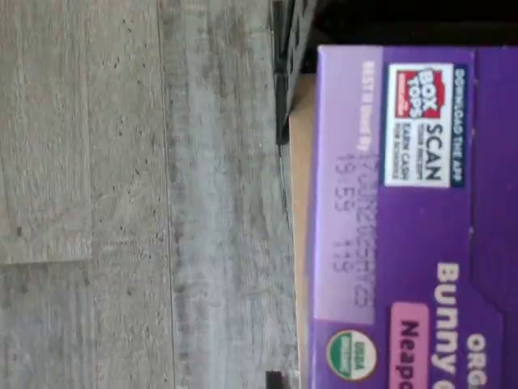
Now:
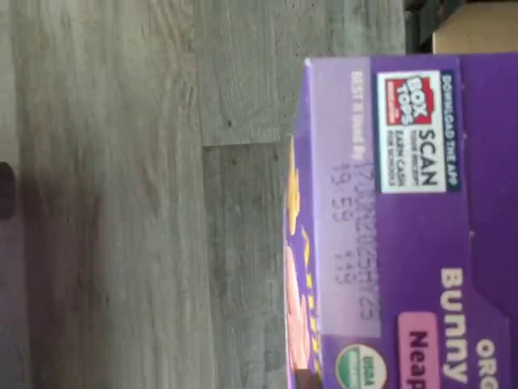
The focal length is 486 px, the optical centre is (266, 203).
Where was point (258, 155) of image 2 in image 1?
[60, 278]
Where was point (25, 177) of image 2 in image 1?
out of view
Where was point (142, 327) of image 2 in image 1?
out of view
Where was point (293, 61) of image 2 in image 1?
[115, 140]
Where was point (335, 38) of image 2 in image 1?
[176, 110]
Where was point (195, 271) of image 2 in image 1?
out of view
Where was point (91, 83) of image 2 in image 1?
out of view
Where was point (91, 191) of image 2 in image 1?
out of view
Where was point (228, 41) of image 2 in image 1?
[20, 113]
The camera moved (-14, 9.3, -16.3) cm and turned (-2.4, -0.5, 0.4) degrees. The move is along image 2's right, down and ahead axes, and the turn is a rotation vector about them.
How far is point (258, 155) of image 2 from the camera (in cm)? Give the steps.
Same point in image 1: (60, 278)
Lens distortion: small
Without the rotation = (60, 278) rotated by (2.4, 0.5, -0.4) degrees = (67, 258)
Shift in x = 67 − 258 = -191 px
Pixels from centre = 67 − 266 = -199 px
Depth = (focal length × move right − pixels from centre × move ahead) / shift = (486 × (-14) − (-199) × (-16.3)) / (-191) = (-6804 − 3243.7) / (-191) = -10047.7 / (-191) = 52.6 cm
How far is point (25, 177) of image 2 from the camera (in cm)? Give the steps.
Same point in image 1: out of view, so can't triangulate
Depth by eye ≈ 52.8 cm
